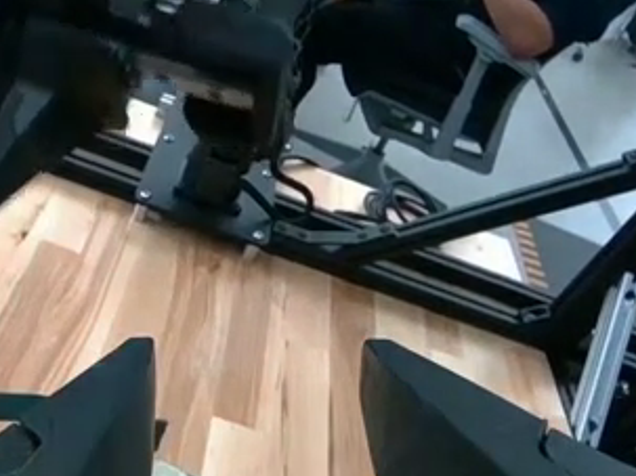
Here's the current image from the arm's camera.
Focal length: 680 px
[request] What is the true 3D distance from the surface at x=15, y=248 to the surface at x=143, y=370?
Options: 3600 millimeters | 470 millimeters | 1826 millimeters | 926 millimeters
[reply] 470 millimeters
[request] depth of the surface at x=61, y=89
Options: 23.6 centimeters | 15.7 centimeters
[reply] 23.6 centimeters
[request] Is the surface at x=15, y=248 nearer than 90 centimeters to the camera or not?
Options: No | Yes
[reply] Yes
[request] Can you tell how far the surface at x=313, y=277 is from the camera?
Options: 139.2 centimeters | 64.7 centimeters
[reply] 64.7 centimeters
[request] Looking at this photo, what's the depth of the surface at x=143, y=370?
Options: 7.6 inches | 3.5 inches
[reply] 3.5 inches
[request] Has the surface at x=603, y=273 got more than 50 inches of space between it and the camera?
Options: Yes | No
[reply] No
